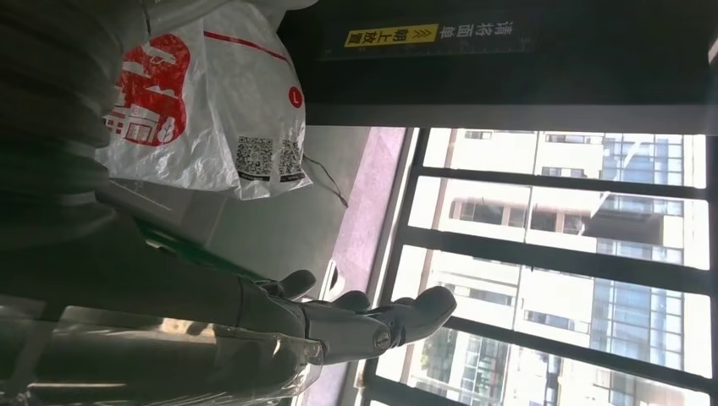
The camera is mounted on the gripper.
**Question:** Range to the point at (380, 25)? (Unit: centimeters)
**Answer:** 34.2

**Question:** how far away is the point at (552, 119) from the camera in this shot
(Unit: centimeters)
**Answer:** 27.2

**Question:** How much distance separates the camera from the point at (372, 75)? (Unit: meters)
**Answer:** 0.324

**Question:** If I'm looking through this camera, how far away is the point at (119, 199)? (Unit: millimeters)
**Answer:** 281

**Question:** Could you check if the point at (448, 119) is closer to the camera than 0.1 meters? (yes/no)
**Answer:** No.

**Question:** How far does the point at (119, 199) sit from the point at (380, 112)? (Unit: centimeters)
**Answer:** 22.2

